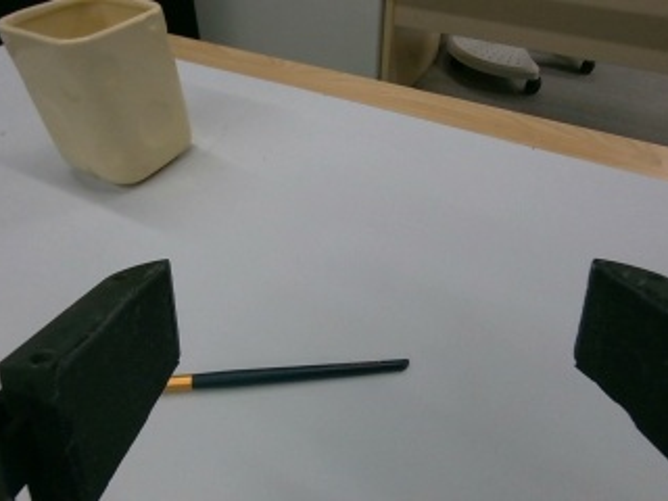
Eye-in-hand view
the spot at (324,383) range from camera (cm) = 22.4
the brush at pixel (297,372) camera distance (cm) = 22.4
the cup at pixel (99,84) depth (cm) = 27.9
